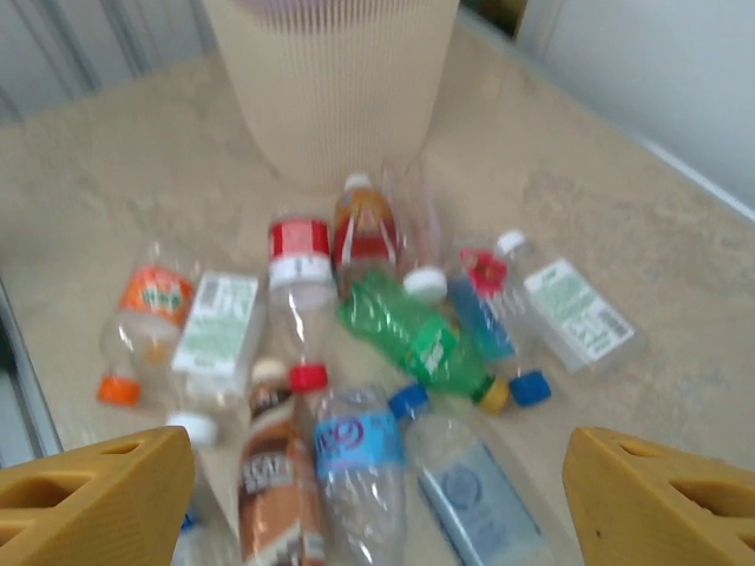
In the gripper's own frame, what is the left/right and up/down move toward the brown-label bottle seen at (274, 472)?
left 73 mm / down 193 mm
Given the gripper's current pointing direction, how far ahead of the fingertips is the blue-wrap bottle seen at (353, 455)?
175 mm
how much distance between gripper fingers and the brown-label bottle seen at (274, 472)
261 mm
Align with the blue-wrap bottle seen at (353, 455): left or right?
left
